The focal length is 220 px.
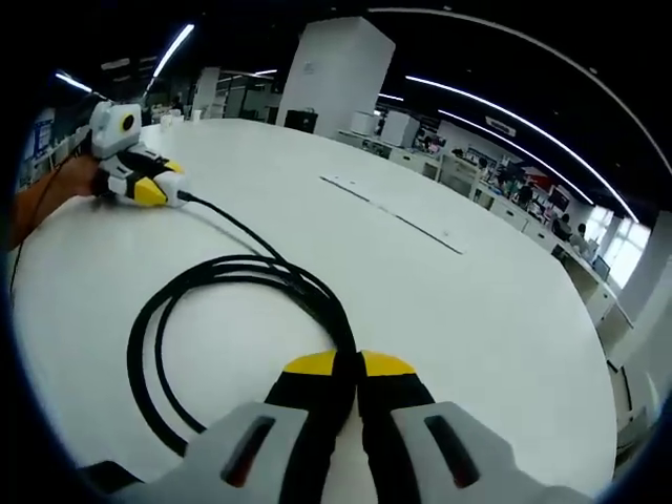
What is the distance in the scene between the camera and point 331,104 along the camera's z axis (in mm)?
2461

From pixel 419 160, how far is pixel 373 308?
89.21 inches

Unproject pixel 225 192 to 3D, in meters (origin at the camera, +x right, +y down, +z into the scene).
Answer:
(-0.173, -0.091, 0.270)

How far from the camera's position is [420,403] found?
0.063 meters

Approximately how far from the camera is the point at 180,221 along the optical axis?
0.191 meters

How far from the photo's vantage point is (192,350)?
99mm

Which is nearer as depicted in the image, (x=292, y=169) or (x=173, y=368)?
(x=173, y=368)

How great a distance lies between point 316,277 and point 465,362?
0.140 metres

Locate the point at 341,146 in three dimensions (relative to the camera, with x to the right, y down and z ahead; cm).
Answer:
(-3.0, -53.2, 97.8)

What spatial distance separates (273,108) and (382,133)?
2226mm

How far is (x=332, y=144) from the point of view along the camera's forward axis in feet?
3.145

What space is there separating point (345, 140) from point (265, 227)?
310.7 centimetres

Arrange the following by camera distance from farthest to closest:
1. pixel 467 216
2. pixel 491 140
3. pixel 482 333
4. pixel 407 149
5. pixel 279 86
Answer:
pixel 491 140 → pixel 279 86 → pixel 407 149 → pixel 467 216 → pixel 482 333

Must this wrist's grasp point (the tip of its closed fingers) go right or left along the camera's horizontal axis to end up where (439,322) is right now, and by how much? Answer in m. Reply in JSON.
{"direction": "right", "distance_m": 0.070}

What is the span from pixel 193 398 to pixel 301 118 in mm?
2994

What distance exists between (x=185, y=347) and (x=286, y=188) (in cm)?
28.6

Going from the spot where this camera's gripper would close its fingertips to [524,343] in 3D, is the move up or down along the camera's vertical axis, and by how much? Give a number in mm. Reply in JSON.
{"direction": "down", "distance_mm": 45}

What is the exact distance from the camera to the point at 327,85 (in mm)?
2311

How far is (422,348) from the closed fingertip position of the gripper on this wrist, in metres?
0.053

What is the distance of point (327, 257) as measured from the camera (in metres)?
0.213

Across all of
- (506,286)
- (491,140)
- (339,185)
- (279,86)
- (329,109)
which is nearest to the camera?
(506,286)

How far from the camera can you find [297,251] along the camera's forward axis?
20.8 centimetres

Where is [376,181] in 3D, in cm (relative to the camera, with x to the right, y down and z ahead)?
(7.1, -18.8, 52.8)

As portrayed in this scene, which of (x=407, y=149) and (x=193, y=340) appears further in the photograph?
(x=407, y=149)

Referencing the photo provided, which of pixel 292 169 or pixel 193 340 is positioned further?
pixel 292 169

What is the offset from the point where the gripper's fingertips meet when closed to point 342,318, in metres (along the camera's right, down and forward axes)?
(-0.015, -0.014, 0.017)

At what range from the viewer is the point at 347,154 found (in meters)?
0.786
